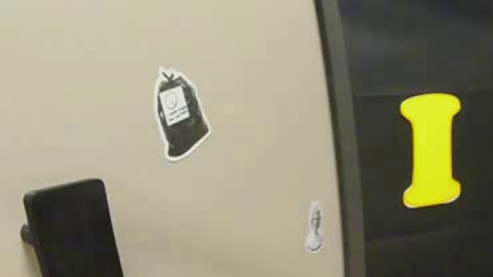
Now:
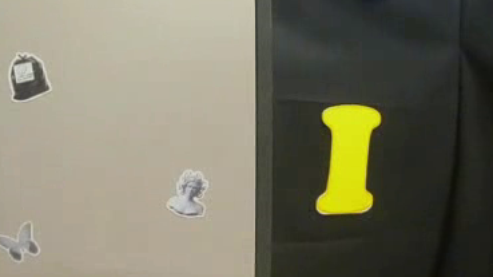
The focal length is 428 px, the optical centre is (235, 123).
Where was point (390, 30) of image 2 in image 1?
[457, 13]
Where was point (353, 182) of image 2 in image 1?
[439, 172]
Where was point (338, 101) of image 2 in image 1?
[416, 91]
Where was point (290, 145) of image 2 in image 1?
[373, 140]
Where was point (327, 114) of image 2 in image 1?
[406, 106]
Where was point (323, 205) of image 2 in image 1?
[411, 198]
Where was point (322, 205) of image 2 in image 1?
[410, 198]
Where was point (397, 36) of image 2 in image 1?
[465, 19]
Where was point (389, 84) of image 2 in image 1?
[464, 69]
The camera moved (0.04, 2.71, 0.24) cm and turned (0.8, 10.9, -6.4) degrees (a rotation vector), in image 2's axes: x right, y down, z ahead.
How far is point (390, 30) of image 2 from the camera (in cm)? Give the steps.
Match in image 1: (457, 13)
Lens distortion: too large to triangulate
Estimated depth: about 99.6 cm
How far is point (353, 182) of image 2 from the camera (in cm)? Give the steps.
Match in image 1: (439, 172)
Lens distortion: too large to triangulate
Estimated depth: about 100.3 cm
